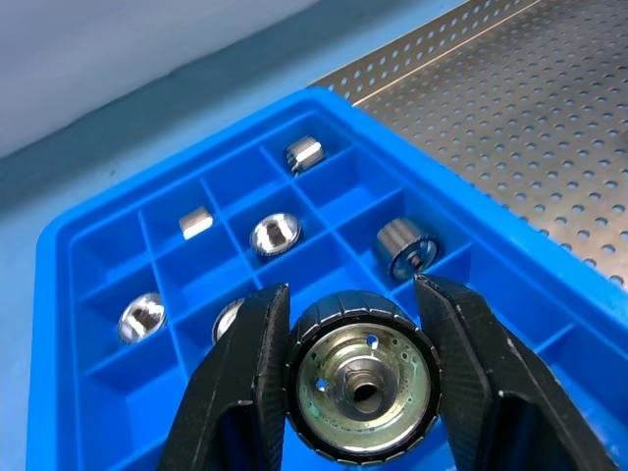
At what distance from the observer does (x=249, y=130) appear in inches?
10.87

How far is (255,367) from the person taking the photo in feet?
0.22

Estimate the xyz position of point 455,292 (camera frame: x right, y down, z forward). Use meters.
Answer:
(0.031, 0.012, 0.083)

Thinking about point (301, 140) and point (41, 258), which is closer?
point (41, 258)

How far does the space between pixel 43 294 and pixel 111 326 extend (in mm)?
46

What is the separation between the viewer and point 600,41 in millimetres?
367

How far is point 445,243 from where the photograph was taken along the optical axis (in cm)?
21.7

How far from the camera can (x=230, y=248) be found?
0.26 meters

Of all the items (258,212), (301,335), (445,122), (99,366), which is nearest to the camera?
(301,335)

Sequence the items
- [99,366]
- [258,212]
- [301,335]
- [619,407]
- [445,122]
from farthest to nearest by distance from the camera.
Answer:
1. [445,122]
2. [258,212]
3. [99,366]
4. [619,407]
5. [301,335]

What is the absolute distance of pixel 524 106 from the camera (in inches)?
13.31

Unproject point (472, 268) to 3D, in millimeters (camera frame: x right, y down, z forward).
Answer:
(83, 15, 201)

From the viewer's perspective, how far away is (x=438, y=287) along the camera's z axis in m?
0.09

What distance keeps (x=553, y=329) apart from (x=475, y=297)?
0.378ft

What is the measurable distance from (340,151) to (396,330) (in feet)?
0.73

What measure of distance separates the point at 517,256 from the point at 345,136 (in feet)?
0.48

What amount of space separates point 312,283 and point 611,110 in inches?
11.24

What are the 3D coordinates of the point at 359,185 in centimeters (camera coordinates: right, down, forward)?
(3.4, -4.0, 29.2)

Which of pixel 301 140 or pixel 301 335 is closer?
pixel 301 335

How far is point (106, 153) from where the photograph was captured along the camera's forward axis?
0.42 m

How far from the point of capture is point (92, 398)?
0.624 ft

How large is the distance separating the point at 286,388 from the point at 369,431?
0.02 m

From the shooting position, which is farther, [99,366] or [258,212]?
[258,212]
